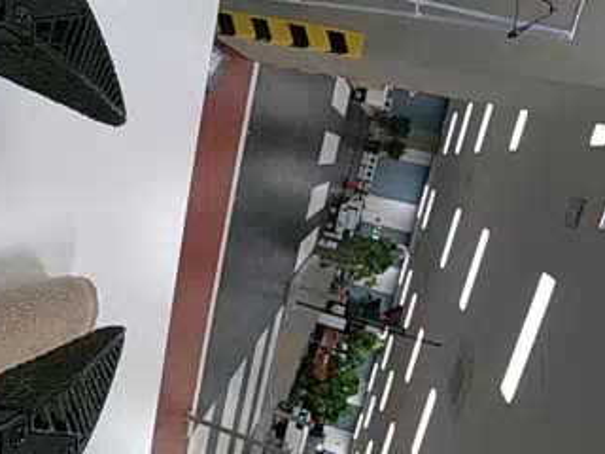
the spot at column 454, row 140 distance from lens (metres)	11.29
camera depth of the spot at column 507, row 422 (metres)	3.87
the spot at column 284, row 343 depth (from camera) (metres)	7.59
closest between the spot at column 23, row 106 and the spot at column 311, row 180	spot at column 23, row 106
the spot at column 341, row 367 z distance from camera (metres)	11.73
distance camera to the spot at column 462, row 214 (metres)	8.18
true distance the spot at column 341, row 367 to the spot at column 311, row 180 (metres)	7.19
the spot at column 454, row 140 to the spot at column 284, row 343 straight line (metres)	7.34
